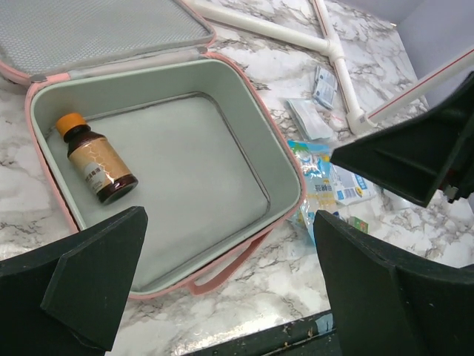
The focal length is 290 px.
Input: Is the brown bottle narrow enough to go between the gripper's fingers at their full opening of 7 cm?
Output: yes
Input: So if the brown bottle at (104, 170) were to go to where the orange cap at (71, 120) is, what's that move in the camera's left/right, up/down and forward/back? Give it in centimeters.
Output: left 3.9 / up 5.3 / forward 0.8
